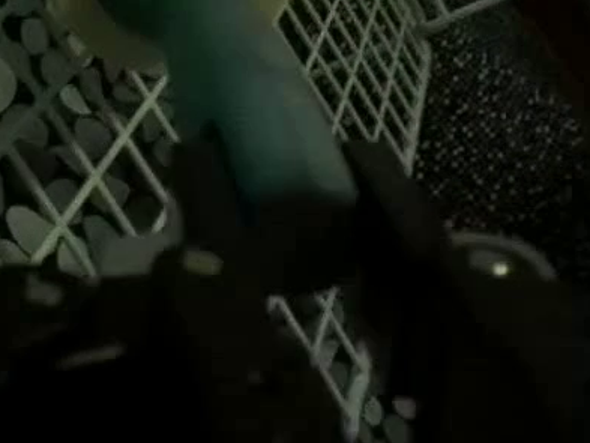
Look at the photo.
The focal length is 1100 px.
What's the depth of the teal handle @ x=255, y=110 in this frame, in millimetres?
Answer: ~167 millimetres
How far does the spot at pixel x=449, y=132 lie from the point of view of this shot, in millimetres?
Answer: ~952 millimetres
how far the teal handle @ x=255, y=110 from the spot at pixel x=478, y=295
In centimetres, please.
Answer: ~5.2 centimetres
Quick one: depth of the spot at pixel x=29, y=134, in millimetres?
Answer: ~556 millimetres
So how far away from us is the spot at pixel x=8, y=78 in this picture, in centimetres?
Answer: ~55.9 centimetres
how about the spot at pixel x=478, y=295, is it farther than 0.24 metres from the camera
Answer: nope
